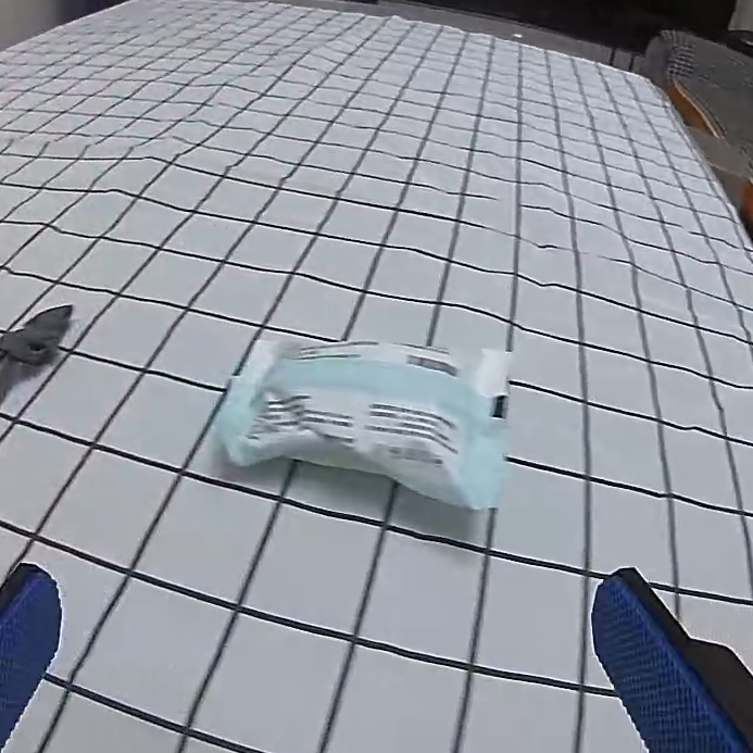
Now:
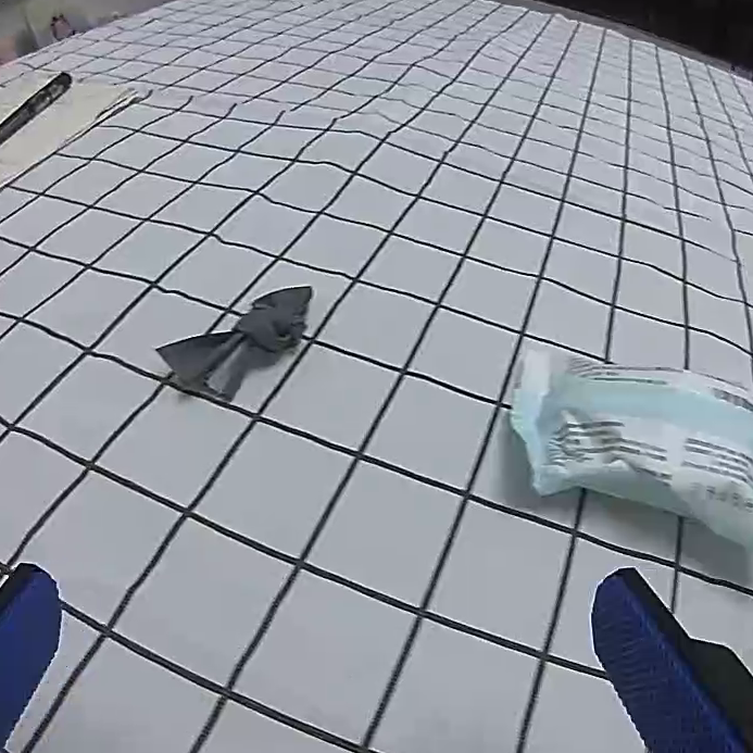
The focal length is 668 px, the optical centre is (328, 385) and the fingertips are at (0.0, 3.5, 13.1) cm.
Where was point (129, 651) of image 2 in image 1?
out of view
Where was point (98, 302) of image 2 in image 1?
out of view
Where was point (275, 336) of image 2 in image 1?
[29, 350]
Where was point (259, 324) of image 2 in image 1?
[15, 341]
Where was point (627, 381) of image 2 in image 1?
[325, 358]
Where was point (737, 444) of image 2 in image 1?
[425, 406]
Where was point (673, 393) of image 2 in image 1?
[363, 365]
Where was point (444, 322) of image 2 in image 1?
[190, 323]
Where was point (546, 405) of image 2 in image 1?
[259, 388]
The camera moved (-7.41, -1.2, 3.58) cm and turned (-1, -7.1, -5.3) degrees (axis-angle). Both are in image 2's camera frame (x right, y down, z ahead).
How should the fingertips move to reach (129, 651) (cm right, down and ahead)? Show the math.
In image 1: out of view, so can't triangulate
Depth by eye ≈ 17.1 cm
Right of the camera ≈ -5.6 cm
Down from the camera ≈ 7.4 cm
Offset = (right, down, depth) − fingertips = (-5.6, 7.4, 17.1) − (0.0, 3.5, 13.1) = (-5.6, 3.9, 4.0) cm
Between the fingers? no
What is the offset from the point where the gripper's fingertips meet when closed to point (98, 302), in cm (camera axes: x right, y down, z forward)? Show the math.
In image 1: out of view, so can't triangulate
Depth by eye ≈ 28.0 cm
Right of the camera ≈ -10.1 cm
Down from the camera ≈ -3.7 cm
Offset = (right, down, depth) − fingertips = (-10.1, -3.7, 28.0) − (0.0, 3.5, 13.1) = (-10.1, -7.2, 14.9) cm
Between the fingers? no
